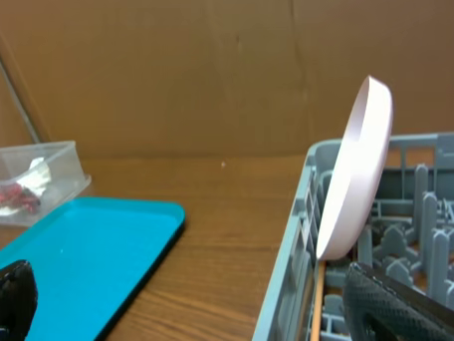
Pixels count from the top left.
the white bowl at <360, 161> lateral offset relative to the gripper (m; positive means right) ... +0.13
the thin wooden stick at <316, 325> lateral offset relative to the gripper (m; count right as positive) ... +0.11
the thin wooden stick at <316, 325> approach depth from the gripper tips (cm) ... 12
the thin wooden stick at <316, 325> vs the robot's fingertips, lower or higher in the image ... lower
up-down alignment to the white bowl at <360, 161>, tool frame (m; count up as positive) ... -0.03
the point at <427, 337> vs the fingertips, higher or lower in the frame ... lower
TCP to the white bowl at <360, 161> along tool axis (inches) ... 6
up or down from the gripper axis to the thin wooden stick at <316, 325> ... down
